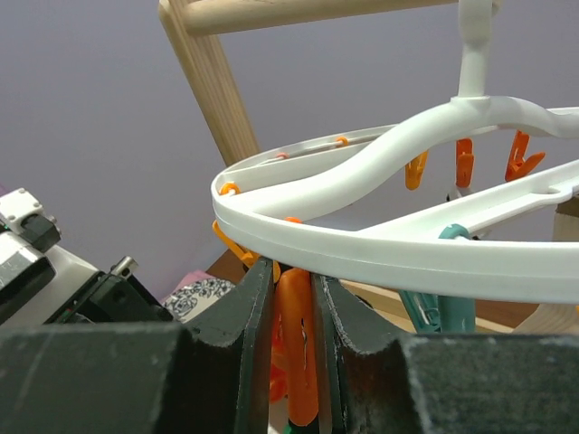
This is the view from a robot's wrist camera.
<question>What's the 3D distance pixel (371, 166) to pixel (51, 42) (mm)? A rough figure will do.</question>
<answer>646 mm</answer>
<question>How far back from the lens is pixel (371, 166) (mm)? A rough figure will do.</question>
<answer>179 mm</answer>
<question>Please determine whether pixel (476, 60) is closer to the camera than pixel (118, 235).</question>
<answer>yes</answer>
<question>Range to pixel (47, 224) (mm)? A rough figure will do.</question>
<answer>203 mm</answer>
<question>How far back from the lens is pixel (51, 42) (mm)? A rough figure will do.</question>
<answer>573 mm</answer>
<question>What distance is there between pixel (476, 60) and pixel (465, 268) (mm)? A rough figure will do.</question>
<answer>171 mm</answer>
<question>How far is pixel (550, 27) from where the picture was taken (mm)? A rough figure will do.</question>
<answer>462 mm</answer>
